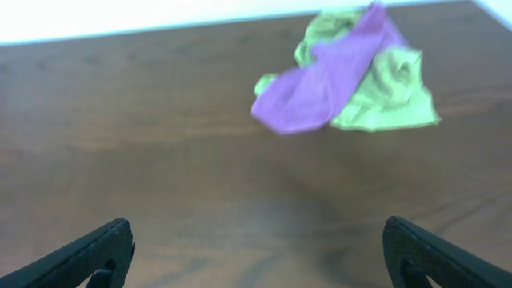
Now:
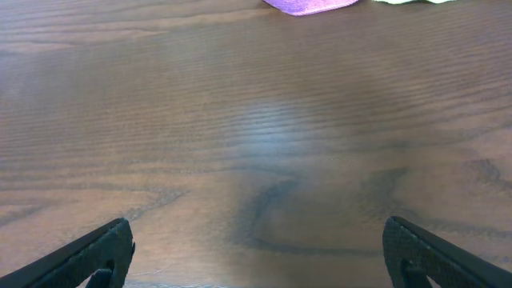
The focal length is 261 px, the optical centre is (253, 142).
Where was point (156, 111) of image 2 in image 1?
[185, 201]
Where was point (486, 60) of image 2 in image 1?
[399, 175]
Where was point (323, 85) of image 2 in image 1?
[297, 187]
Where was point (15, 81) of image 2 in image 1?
[82, 170]
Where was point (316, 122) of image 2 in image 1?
[291, 214]
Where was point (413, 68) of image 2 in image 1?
[354, 178]
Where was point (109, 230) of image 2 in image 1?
on the gripper
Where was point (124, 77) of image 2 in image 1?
[161, 172]
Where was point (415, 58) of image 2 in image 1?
[356, 171]
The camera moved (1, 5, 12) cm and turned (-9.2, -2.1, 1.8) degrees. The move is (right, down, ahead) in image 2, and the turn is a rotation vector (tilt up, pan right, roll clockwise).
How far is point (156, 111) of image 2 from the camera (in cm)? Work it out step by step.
Same point in image 1: (185, 201)
Lens distortion: small
With the camera's turn undone = (185, 201) rotated by (9.2, 2.1, -1.8) degrees = (198, 160)
Disparity in y = 160 - 111 = 49 px
Pixels from centre = 160 - 142 = 18 px
Depth = (focal length * move down - pixels from centre * move ahead) / disparity = (261 * 5 - 18 * 12) / 49 = (1305 - 216) / 49 = 1089 / 49 = 22.2 cm
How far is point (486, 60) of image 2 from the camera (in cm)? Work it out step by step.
Same point in image 1: (399, 175)
Lens distortion: small
With the camera's turn undone = (399, 175) rotated by (9.2, 2.1, -1.8) degrees = (411, 128)
Disparity in x = 411 - 486 = -75 px
Pixels from centre = 411 - 253 = 158 px
Depth = (focal length * move right - pixels from centre * move ahead) / disparity = (261 * 1 - 158 * 12) / (-75) = (261 - 1896) / (-75) = -1635 / (-75) = 21.8 cm
